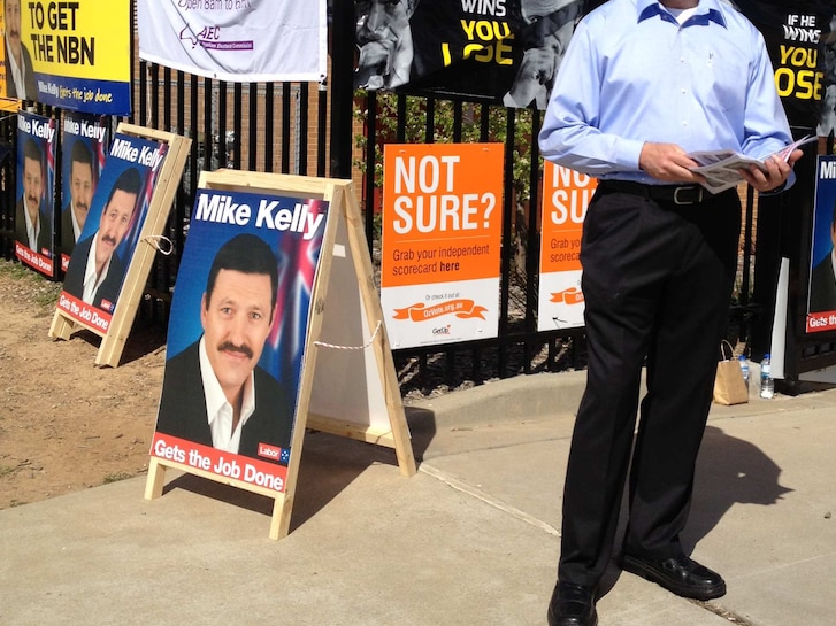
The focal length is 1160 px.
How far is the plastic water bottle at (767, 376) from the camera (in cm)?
659.4
